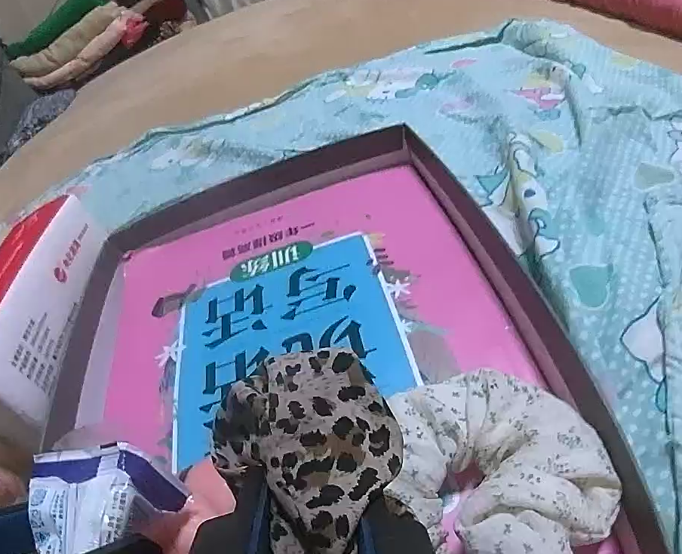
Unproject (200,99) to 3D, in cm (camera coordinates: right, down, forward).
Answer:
(-20.0, -26.9, 63.4)

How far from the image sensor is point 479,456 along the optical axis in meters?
0.136

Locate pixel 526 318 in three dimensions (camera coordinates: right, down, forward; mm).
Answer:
(76, 15, 180)

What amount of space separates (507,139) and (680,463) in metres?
0.208

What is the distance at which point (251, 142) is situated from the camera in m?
0.447

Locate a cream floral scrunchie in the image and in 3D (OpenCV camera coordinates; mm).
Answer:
(511,469), at (50, 53, 118)

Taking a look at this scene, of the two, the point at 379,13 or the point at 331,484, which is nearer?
the point at 331,484

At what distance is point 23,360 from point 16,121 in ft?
5.317

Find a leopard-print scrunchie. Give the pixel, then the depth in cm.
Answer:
[314, 447], 10.3 cm

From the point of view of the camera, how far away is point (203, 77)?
746 mm

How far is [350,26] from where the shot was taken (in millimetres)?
726

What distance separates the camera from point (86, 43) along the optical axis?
151.2 centimetres

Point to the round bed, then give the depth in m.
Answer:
[473, 5], 0.658 m

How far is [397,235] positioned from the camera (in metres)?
0.259

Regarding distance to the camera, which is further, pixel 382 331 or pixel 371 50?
pixel 371 50

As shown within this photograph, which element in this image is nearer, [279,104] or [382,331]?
[382,331]

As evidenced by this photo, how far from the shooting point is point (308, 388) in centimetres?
11.4

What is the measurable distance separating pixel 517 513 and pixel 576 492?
20 millimetres

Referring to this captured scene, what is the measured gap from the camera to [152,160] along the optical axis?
1.672 feet

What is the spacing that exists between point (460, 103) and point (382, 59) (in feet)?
0.633
